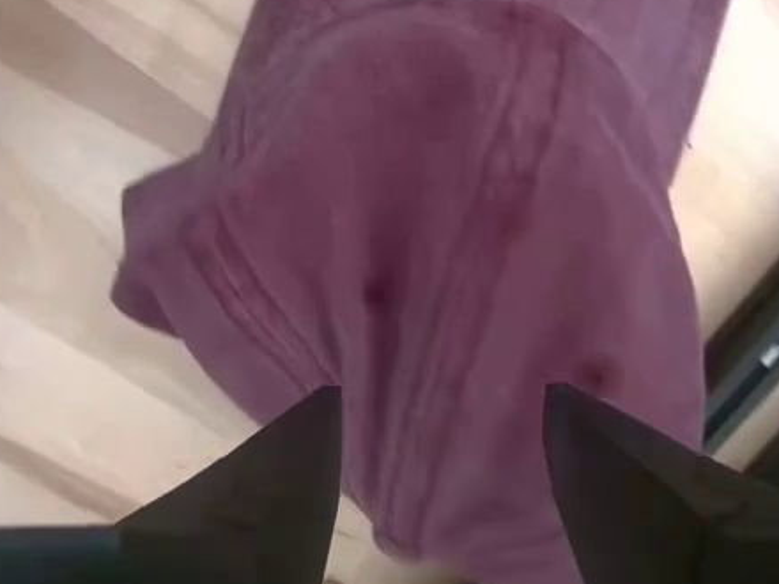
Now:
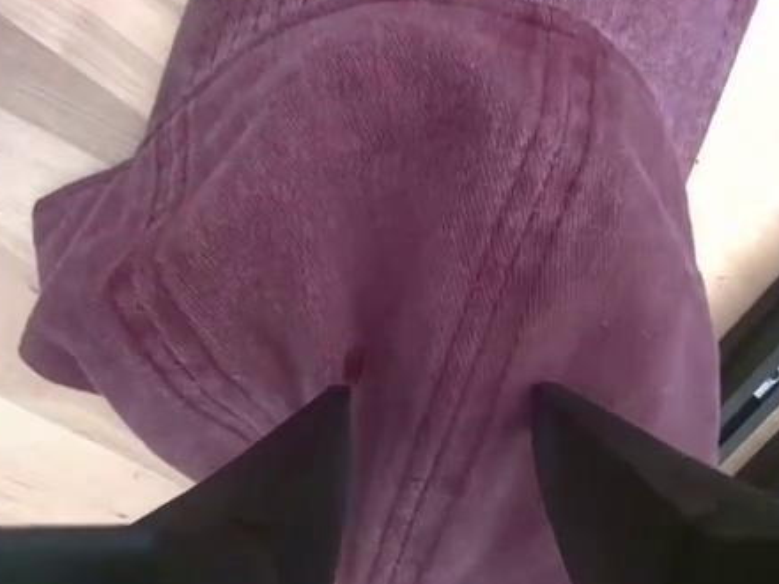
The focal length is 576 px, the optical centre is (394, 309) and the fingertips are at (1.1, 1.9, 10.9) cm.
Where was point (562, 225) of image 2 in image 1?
[537, 168]
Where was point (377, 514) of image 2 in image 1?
[394, 419]
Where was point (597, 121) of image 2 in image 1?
[565, 86]
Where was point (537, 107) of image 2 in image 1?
[513, 76]
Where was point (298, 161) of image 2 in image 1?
[326, 125]
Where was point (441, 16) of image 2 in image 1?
[437, 14]
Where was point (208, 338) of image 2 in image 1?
[256, 268]
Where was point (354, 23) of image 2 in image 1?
[370, 24]
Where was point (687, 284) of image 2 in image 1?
[657, 226]
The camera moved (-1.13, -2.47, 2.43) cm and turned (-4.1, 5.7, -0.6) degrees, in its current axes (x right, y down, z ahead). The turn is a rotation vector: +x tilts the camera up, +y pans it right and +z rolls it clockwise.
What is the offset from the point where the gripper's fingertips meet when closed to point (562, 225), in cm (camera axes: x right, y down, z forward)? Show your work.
In image 1: (537, 168)
Lens distortion: small
Without the rotation = (537, 168) rotated by (4.1, -5.7, 0.6) degrees = (481, 128)
Disparity in y = 128 − 225 = -97 px
Pixels from centre = 128 − 309 = -181 px
Depth = (focal length × move down − pixels from centre × move ahead) / disparity = (576 × (-2.47) − (-181) × 2.43) / (-97) = (-1422.72 − (-439.83)) / (-97) = -982.89 / (-97) = 10.1 cm
Right of the camera = (x − centre x) × depth / focal length = (562 − 394) × 10.1 / 576 = 2.9 cm
Down from the camera = (y − centre y) × depth / focal length = (225 − 309) × 10.1 / 576 = -1.5 cm
Offset = (right, down, depth) − fingertips = (2.9, -1.5, 10.1) − (1.1, 1.9, 10.9) = (1.8, -3.4, -0.8) cm
Between the fingers? no
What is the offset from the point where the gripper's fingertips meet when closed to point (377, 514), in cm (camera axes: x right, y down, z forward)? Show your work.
In image 1: (394, 419)
Lens distortion: small
Without the rotation = (394, 419) rotated by (4.1, -5.7, 0.6) degrees = (336, 377)
Disparity in y = 377 − 514 = -137 px
Pixels from centre = 377 − 309 = 68 px
Depth = (focal length × move down − pixels from centre × move ahead) / disparity = (576 × (-2.47) − 68 × 2.43) / (-137) = (-1422.72 − 165.24) / (-137) = -1587.96 / (-137) = 11.6 cm
Right of the camera = (x − centre x) × depth / focal length = (377 − 394) × 11.6 / 576 = -0.3 cm
Down from the camera = (y − centre y) × depth / focal length = (514 − 309) × 11.6 / 576 = 4.1 cm
Offset = (right, down, depth) − fingertips = (-0.3, 4.1, 11.6) − (1.1, 1.9, 10.9) = (-1.4, 2.2, 0.7) cm
Between the fingers? no
